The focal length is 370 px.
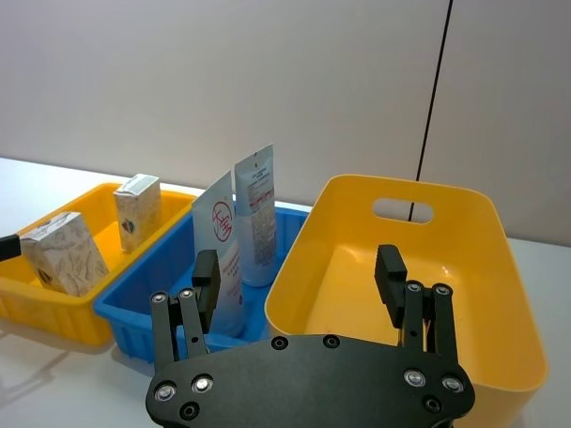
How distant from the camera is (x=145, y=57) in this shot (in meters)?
0.638

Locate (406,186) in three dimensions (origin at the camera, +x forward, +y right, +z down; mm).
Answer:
(482, 157, -36)

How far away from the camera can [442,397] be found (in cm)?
10.2

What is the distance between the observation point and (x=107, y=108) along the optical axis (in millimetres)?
710

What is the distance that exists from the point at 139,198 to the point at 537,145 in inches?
22.21

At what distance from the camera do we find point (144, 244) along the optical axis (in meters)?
0.425

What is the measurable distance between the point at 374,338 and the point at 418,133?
13.08 inches

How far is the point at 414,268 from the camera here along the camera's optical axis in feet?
1.673

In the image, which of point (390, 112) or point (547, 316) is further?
point (390, 112)

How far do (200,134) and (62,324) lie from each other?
15.92 inches

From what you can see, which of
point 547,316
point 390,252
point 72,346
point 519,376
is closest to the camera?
point 390,252

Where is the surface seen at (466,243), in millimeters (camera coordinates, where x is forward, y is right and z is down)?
(474, 233, 38)

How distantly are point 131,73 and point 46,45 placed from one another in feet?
0.591

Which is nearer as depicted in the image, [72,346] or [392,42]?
[72,346]

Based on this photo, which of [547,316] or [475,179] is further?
[475,179]

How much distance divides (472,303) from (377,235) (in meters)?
0.154

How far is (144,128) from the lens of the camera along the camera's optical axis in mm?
709

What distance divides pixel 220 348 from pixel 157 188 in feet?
0.927

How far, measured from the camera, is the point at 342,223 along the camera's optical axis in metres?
0.530

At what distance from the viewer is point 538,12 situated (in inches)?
18.33

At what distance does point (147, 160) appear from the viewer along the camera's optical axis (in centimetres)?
74.5

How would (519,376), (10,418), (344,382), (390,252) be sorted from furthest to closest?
1. (10,418)
2. (519,376)
3. (390,252)
4. (344,382)

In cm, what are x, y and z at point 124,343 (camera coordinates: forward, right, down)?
(36.4, -16.1, 12.9)
